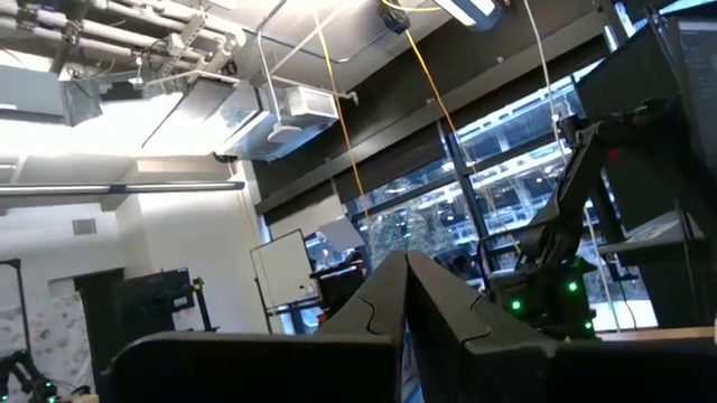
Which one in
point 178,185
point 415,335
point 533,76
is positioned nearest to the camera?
point 415,335

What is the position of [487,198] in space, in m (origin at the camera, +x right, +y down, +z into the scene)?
(1.179, -0.060, 3.396)

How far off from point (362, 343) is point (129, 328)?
9.942 ft

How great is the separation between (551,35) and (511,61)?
345mm

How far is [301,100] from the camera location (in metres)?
3.57

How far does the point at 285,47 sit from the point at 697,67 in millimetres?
2904

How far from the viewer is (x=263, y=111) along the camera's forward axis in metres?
3.50

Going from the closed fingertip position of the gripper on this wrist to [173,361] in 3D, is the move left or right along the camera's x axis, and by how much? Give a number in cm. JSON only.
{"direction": "left", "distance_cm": 2.8}

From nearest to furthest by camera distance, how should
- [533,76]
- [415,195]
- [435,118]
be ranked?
[533,76] → [435,118] → [415,195]

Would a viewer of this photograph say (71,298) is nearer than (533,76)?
No

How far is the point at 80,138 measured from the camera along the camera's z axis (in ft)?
10.87

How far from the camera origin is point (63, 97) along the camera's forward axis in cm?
249.0

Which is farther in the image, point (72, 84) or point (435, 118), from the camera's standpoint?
point (435, 118)

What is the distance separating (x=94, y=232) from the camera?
391.1cm

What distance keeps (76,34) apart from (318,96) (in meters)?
1.98

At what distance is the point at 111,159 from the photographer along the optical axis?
3.91 m

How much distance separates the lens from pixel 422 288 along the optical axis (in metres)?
0.08

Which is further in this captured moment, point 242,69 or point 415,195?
point 415,195

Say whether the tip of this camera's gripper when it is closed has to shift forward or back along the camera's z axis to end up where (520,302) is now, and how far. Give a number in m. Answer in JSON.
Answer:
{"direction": "forward", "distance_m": 0.388}

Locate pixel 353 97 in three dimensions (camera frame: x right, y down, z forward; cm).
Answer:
(-9.4, -118.2, 399.9)

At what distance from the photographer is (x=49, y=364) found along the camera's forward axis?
334.3cm

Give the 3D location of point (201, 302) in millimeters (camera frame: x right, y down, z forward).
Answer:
(-1202, 731, 2698)

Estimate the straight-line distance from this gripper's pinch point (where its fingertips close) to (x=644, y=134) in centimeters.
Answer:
60.9

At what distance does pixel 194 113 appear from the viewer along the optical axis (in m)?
3.34

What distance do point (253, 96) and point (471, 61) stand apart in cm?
204.7

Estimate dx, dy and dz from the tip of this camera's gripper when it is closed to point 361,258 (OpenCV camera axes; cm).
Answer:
(-1.5, 34.2, 236.8)

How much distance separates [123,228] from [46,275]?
858mm
